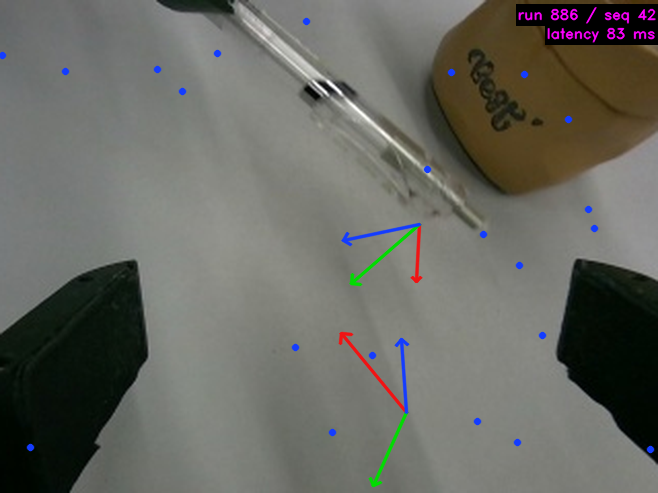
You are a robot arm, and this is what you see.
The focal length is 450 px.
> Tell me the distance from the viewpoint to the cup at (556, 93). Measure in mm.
145 mm
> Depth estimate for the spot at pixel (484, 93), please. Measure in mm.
167 mm
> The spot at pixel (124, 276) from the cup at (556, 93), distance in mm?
139 mm
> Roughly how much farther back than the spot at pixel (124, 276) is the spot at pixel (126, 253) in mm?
63 mm
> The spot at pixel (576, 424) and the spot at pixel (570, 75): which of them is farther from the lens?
the spot at pixel (576, 424)
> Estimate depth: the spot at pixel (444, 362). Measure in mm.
161 mm
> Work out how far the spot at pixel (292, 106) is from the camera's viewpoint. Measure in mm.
181 mm
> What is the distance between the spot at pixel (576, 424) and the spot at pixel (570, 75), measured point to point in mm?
121 mm
